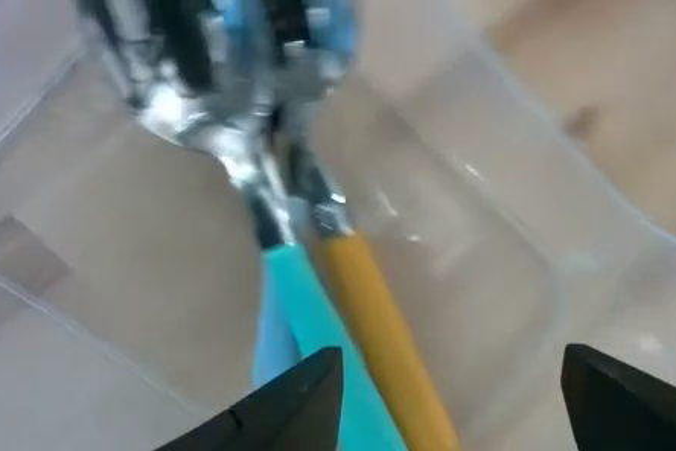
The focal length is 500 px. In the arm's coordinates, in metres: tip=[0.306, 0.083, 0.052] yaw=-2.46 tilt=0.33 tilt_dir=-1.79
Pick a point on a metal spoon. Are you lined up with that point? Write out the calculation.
Metal spoon: at (188, 67)
Where the gripper would land: (396, 312)
Offset right in the image ≈ -0.057 m
Offset up in the image ≈ 0.069 m
Image right, in the arm's axes = (cos(yaw), sin(yaw)) = (cos(-2.46), sin(-2.46)) = (-0.777, -0.630)
Image up, in the arm's axes = (-sin(yaw), cos(yaw)) = (0.630, -0.777)
Move = offset right × image right + offset up × image up = -0.057 × (-0.777, -0.630) + 0.069 × (0.630, -0.777) = (0.088, -0.018) m
New position = tip + move = (0.306, 0.083) + (0.088, -0.018) = (0.394, 0.065) m
Length of the move = √(0.088² + (-0.018)²) = 0.090 m
Lined up (within 0.02 m)? 0.090 ≥ 0.02, so no
